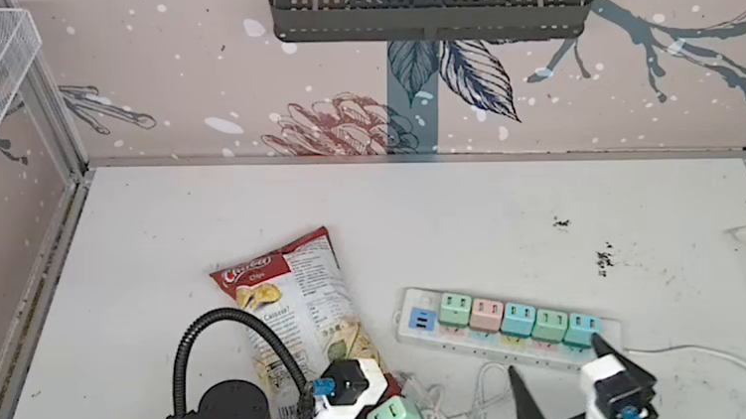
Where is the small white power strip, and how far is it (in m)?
(479, 222), 1.133 m
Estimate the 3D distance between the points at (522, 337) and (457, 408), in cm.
13.3
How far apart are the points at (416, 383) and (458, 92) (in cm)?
49.9
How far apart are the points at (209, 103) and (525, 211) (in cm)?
55.1
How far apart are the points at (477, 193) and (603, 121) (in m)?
0.249
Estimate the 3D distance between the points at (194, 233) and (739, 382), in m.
0.819
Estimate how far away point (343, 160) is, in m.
1.272
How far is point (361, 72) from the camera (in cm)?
114.5
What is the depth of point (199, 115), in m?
1.220
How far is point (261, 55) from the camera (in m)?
1.126
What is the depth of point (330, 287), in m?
0.995
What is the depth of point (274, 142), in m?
1.260
